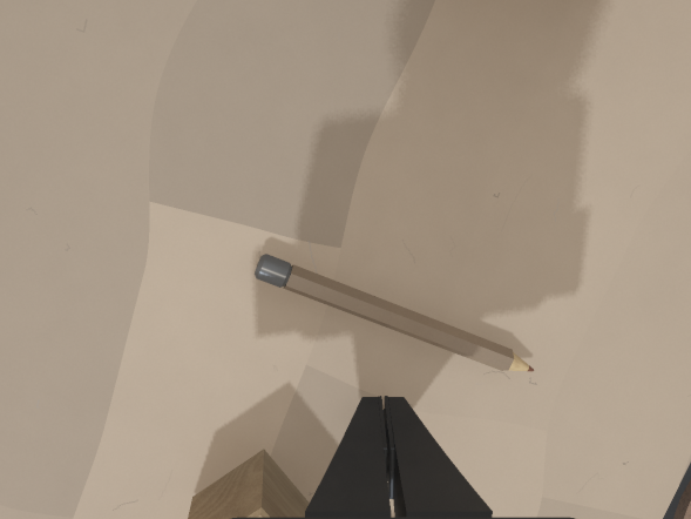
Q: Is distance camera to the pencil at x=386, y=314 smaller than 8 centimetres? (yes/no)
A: no
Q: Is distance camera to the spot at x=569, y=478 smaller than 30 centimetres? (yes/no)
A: yes
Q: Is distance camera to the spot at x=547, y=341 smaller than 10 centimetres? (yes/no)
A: no
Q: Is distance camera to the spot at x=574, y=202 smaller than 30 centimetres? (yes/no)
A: yes
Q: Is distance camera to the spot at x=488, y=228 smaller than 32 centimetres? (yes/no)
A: yes
